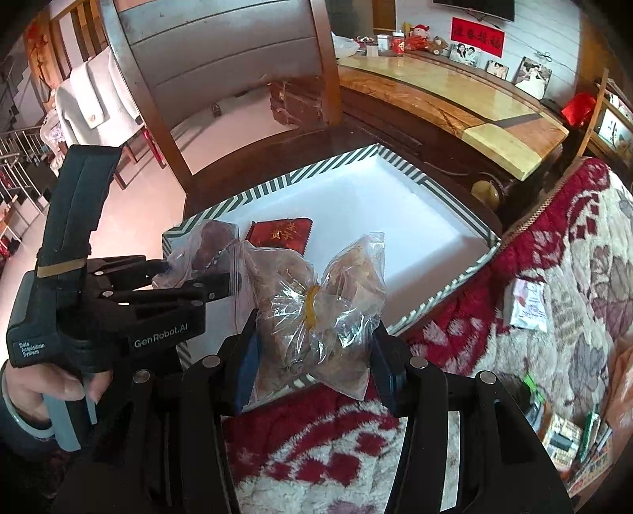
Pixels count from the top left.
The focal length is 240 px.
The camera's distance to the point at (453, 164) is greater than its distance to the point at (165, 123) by 20.6 centimeters.
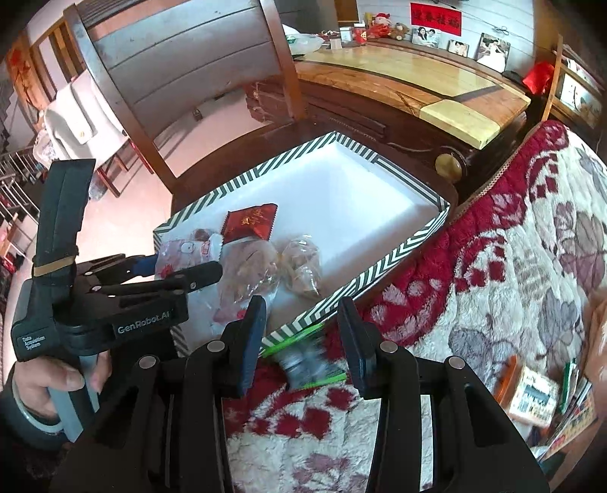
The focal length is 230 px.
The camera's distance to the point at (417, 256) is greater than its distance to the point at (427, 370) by 18.9 centimeters.
